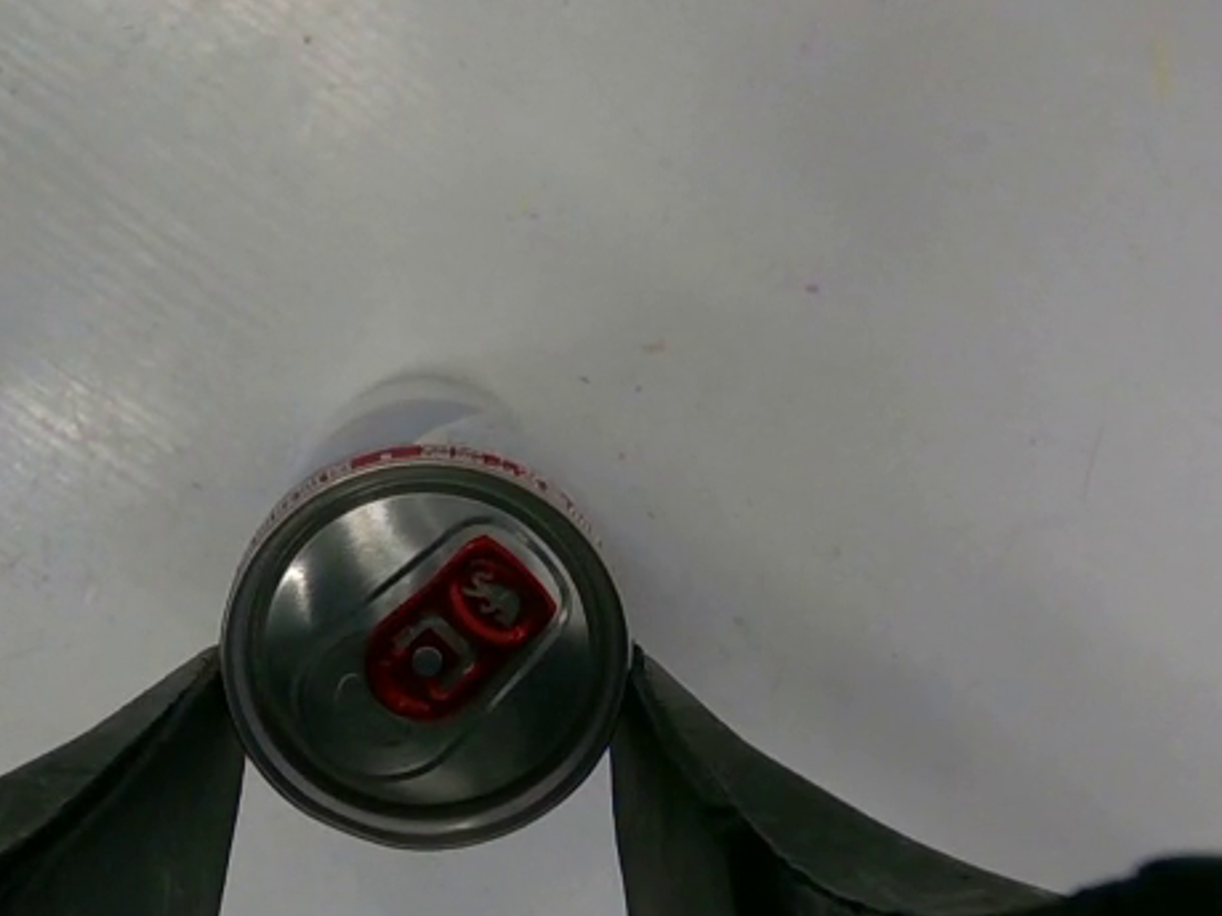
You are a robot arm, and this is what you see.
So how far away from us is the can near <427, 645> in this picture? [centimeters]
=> 13.0 cm
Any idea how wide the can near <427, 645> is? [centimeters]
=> 5.1 cm
